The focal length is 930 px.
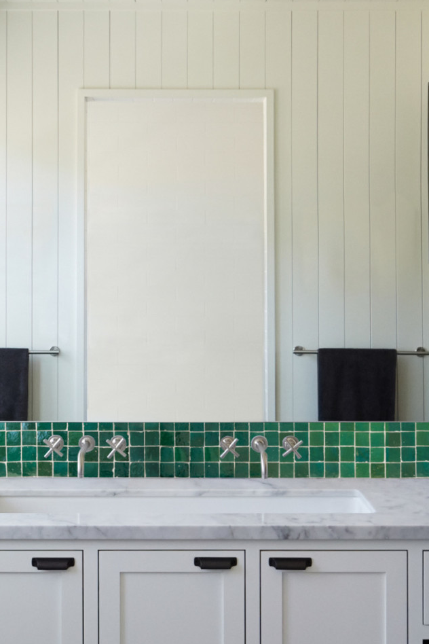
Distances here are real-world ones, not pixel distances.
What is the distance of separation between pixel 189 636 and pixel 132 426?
61 centimetres

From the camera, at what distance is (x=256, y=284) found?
259 cm

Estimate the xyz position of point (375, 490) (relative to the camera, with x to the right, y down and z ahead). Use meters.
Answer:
(0.45, 0.47, 2.65)

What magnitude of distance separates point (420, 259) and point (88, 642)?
1.34 meters

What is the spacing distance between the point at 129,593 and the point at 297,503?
1.87 feet

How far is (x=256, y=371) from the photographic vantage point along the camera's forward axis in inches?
103

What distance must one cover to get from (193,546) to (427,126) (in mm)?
1301

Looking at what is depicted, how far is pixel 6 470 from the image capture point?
2.70 meters

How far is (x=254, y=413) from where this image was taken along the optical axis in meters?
2.64

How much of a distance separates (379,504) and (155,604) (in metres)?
0.66

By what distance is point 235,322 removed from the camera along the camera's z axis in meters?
2.60

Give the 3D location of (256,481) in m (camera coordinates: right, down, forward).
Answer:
(0.12, 0.46, 2.70)

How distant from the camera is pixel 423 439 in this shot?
2.73 meters

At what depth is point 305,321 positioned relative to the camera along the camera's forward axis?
2.60 meters

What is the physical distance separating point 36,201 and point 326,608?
1.32 meters

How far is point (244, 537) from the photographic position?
2.32 meters

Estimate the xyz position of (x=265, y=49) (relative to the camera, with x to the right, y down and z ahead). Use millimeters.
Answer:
(138, -749, 2589)

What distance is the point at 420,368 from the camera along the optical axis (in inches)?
103
